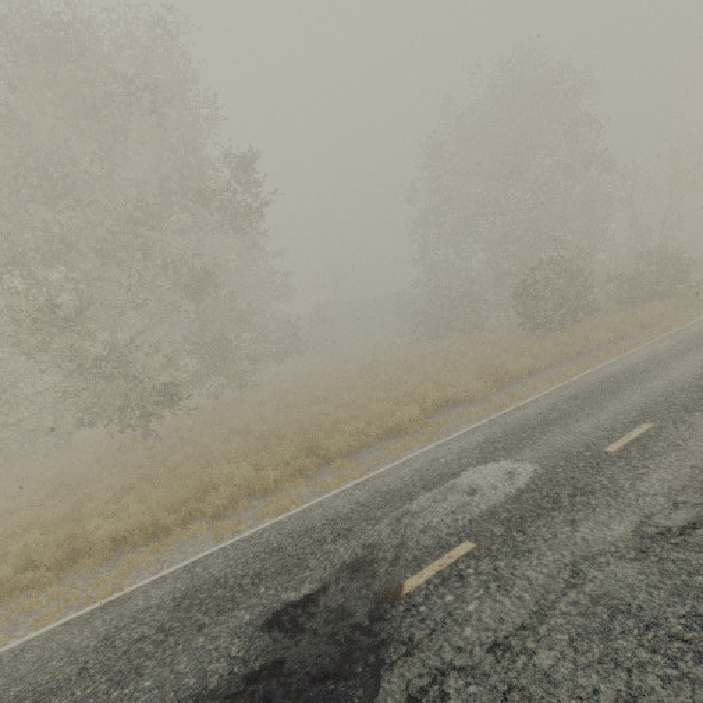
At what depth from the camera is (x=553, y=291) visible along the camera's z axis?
23.4 m

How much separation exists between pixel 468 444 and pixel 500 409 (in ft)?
10.2

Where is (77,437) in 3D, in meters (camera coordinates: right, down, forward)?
(-16.71, 5.29, 25.85)

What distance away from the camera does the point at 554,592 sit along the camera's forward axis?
4710mm

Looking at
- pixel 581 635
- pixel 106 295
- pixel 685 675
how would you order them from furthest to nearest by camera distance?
1. pixel 106 295
2. pixel 581 635
3. pixel 685 675

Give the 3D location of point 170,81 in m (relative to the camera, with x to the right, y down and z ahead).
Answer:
(-8.76, -12.97, 20.97)

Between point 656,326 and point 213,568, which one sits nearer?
point 213,568

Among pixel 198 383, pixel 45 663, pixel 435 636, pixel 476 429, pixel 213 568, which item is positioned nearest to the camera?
pixel 435 636

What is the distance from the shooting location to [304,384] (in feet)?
84.2

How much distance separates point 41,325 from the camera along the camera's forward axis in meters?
12.6

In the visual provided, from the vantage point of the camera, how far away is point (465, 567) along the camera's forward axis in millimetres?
5395

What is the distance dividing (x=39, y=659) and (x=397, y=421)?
9.20m

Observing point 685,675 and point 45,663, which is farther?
point 45,663

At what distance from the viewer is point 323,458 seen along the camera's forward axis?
460 inches

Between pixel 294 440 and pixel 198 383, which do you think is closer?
pixel 294 440

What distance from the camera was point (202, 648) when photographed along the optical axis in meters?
4.85

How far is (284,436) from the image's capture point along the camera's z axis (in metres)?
15.4

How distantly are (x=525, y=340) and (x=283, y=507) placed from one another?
664 inches

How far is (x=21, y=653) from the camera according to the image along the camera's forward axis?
5.54 meters

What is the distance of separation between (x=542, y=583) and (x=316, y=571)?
9.07 ft

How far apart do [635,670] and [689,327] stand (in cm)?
1770
